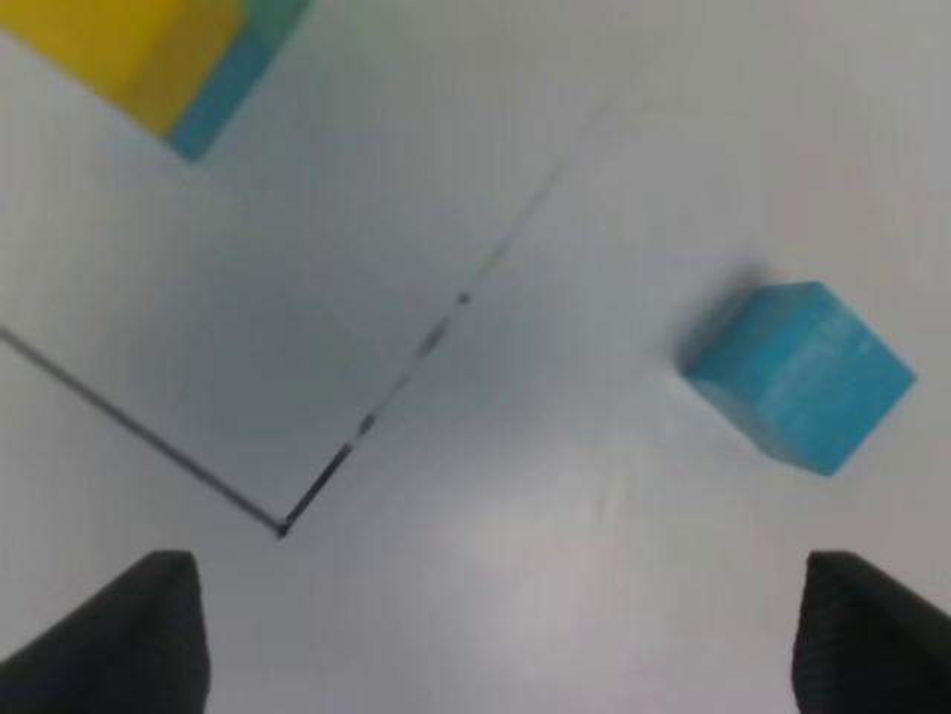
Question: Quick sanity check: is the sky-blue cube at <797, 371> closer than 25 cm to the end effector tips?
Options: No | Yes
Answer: Yes

